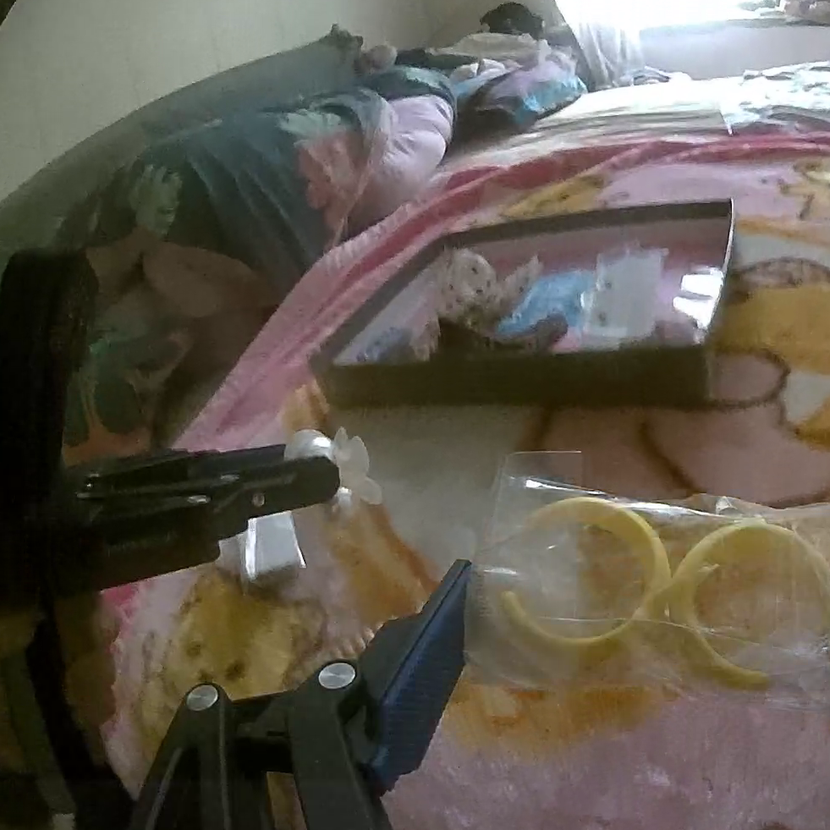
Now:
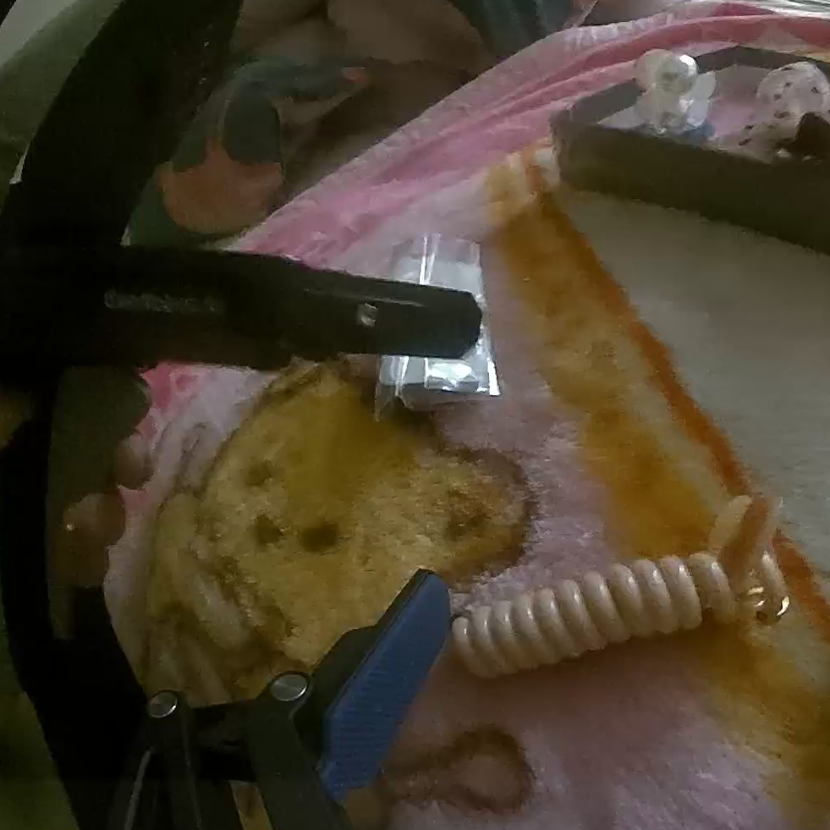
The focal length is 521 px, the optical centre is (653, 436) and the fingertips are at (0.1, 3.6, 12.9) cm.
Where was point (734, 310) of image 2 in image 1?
[422, 470]
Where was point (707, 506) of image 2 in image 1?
[407, 593]
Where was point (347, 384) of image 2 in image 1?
[228, 584]
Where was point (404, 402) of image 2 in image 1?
[257, 584]
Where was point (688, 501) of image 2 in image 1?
[397, 593]
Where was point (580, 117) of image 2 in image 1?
[327, 352]
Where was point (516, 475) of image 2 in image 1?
[318, 607]
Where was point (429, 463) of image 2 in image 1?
[278, 614]
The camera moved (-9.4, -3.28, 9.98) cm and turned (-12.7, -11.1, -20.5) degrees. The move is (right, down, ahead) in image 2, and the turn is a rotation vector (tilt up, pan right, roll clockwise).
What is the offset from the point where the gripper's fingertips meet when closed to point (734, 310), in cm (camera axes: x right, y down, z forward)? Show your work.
Match in image 1: (422, 470)
Lens distortion: too large to triangulate
Estimated depth ~ 18.9 cm
Right of the camera = (x - centre x) * depth / focal length = (734 - 653) * 18.9 / 521 = 2.9 cm
Down from the camera = (y - centre y) * depth / focal length = (310 - 436) * 18.9 / 521 = -4.6 cm
Offset = (right, down, depth) - fingertips = (2.9, -4.6, 18.9) - (0.1, 3.6, 12.9) = (2.8, -8.2, 6.0) cm
Would closing now pinch that exact spot? no
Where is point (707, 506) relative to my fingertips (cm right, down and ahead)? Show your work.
Match in image 1: (407, 593)
Lens distortion: too large to triangulate
Estimated depth ~ 13.9 cm
Right of the camera = (x - centre x) * depth / focal length = (707 - 653) * 13.9 / 521 = 1.4 cm
Down from the camera = (y - centre y) * depth / focal length = (506 - 436) * 13.9 / 521 = 1.9 cm
Offset = (right, down, depth) - fingertips = (1.4, 1.9, 13.9) - (0.1, 3.6, 12.9) = (1.3, -1.7, 1.0) cm
Would closing now pinch that exact spot? maybe
